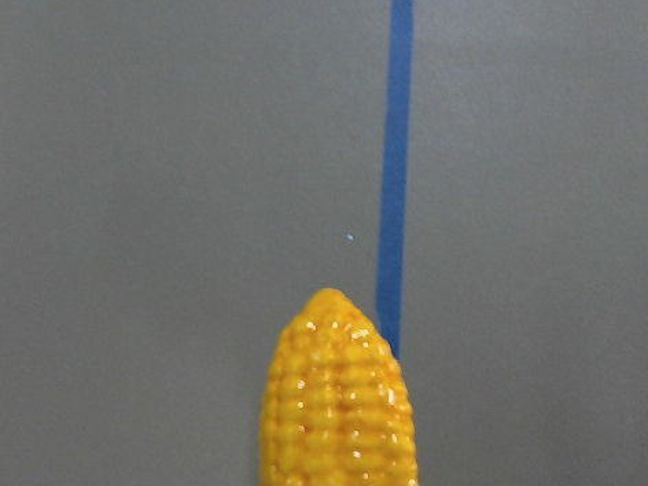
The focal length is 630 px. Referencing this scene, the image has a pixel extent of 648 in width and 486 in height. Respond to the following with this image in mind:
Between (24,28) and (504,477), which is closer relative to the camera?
(504,477)

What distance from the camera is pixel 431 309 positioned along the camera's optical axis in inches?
10.02

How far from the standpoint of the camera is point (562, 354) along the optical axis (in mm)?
249

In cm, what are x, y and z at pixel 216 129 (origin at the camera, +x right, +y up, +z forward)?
(-4.7, 5.0, 27.6)

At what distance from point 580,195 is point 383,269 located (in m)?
0.086

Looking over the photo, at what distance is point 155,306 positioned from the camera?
25.6 cm

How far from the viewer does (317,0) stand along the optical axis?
0.960 feet

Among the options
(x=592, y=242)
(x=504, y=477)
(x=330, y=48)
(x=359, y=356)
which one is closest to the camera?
(x=359, y=356)

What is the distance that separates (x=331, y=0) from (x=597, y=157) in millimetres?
136

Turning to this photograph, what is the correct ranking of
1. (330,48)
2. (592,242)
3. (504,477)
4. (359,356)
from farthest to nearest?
(330,48) → (592,242) → (504,477) → (359,356)

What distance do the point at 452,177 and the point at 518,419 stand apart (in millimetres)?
99

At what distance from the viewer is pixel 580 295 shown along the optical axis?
0.837 ft

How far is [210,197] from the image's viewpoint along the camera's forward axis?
0.268 m

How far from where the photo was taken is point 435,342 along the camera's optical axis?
25.1 cm

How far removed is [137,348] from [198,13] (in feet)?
0.511

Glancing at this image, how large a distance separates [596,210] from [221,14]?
7.29 inches

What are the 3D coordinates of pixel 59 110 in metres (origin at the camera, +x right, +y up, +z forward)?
(-0.120, 0.060, 0.280)

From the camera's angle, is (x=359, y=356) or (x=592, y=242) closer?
(x=359, y=356)

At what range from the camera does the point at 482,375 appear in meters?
0.247

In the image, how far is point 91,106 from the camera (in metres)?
0.280

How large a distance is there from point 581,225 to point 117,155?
0.197 metres

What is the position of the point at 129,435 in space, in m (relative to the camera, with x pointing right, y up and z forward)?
(-0.076, -0.075, 0.243)

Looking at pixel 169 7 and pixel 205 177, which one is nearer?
pixel 205 177
